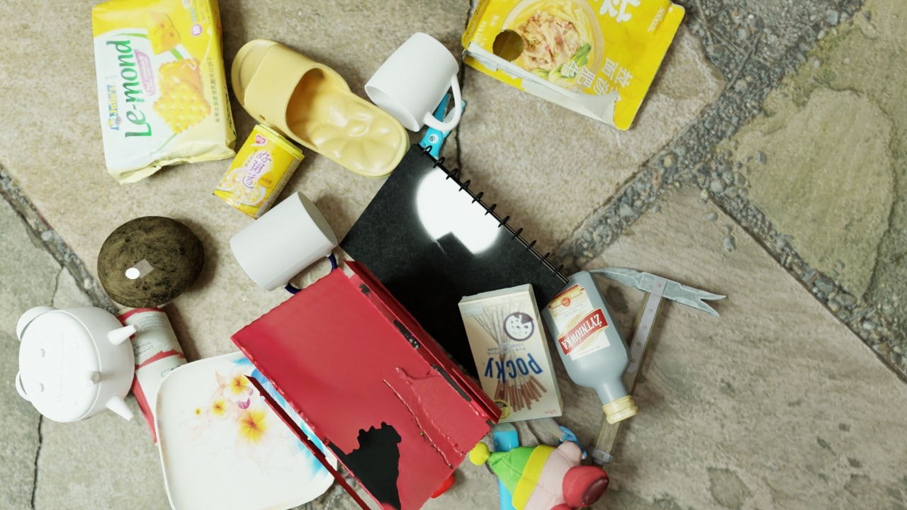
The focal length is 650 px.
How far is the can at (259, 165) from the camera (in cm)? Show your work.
Opposite edges: (282, 135), (236, 208)
Real size ≈ 10.5 cm
Size in the image = √((282 − 236)² + (208 − 135)²) = 86 px
Distance from the camera = focal length × real size ÷ size in the image = 650 × 10.5 ÷ 86 = 79.4 cm
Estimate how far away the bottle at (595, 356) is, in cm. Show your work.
Opposite edges: (568, 277), (636, 413)
Real size ≈ 16.7 cm
Size in the image = √((636 − 568)² + (413 − 277)²) = 152 px
Distance from the camera = focal length × real size ÷ size in the image = 650 × 16.7 ÷ 152 = 71.4 cm
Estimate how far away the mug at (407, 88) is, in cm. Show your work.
Opposite edges: (385, 61), (458, 123)
Real size ≈ 11.3 cm
Size in the image = √((458 − 385)² + (123 − 61)²) = 96 px
Distance from the camera = focal length × real size ÷ size in the image = 650 × 11.3 ÷ 96 = 76.5 cm
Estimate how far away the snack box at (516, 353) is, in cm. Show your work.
Opposite edges: (495, 290), (530, 420)
Real size ≈ 14.9 cm
Size in the image = √((530 − 495)² + (420 − 290)²) = 135 px
Distance from the camera = focal length × real size ÷ size in the image = 650 × 14.9 ÷ 135 = 71.7 cm
